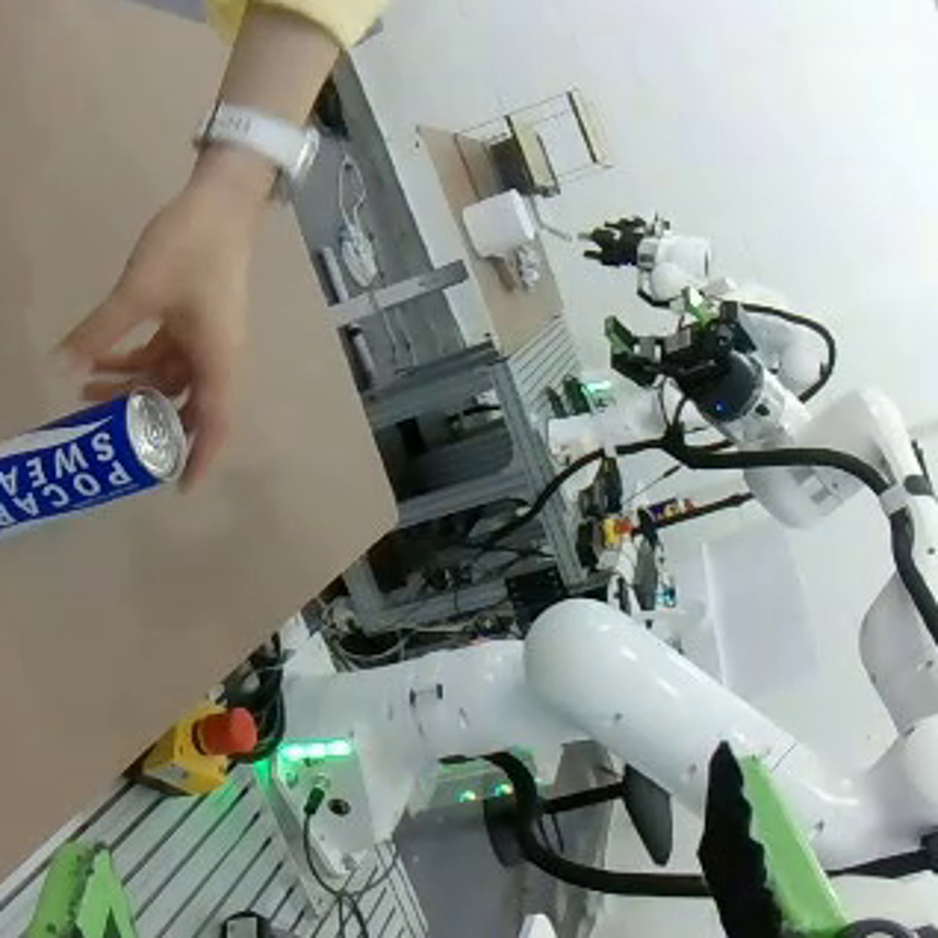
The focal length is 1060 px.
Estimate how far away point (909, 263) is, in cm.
397.4
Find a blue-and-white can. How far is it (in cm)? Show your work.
Location: (122, 446)
Edges: (54, 424), (82, 508)
Span in pixels = √((82 - 54)² + (508 - 424)²) = 89 px
Physical span ≈ 4.8 cm
Distance from the camera = focal length × physical span / span in pixels = 1060 × 4.8 / 89 = 57.2 cm
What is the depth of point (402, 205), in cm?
491.2
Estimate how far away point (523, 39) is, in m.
4.33
